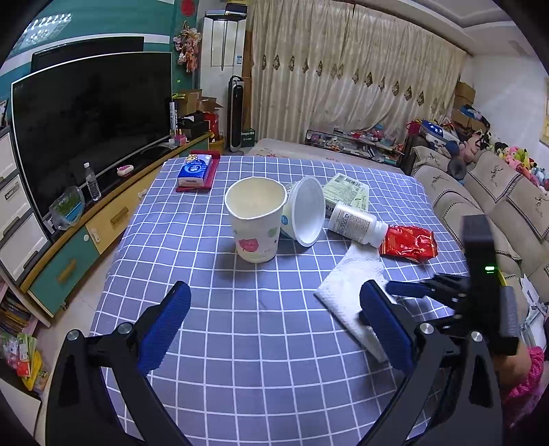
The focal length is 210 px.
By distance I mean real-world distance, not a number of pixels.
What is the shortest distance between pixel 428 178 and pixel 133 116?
8.267ft

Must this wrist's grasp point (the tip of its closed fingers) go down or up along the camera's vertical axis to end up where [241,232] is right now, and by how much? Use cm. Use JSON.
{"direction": "up", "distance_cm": 2.9}

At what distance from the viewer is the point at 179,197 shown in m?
0.35

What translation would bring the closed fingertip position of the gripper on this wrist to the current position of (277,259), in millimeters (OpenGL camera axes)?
(7, -6, -132)

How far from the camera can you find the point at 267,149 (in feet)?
6.97

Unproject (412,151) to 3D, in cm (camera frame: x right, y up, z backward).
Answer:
(153.4, 82.0, -184.4)

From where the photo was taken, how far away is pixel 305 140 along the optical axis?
7.938ft

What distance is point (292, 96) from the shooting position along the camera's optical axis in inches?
92.18

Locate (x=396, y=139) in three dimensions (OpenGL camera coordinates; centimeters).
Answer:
(166.2, 117.4, -231.2)

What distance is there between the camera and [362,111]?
90.05 inches

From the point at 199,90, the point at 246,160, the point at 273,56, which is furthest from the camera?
the point at 273,56

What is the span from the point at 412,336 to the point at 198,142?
6.641 ft

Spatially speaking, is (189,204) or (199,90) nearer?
(189,204)

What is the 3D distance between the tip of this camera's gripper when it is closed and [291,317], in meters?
0.09

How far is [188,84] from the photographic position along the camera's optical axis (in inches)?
71.97

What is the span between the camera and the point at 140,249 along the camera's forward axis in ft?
0.80

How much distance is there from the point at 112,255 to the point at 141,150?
0.87 metres

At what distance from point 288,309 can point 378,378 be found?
0.12 m

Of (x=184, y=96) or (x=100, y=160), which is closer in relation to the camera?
(x=100, y=160)

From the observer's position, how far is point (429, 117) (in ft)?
6.48

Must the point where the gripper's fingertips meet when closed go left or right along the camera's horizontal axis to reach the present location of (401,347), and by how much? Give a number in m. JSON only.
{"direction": "right", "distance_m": 0.049}

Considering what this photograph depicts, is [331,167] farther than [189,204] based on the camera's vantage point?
Yes

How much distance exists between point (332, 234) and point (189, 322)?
0.23m

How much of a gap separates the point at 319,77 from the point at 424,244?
2674 mm

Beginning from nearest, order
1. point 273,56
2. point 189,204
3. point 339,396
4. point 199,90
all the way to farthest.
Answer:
point 339,396
point 189,204
point 199,90
point 273,56

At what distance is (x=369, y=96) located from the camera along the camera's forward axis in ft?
6.96

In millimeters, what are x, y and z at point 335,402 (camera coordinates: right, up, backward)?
(56, -156, -133)
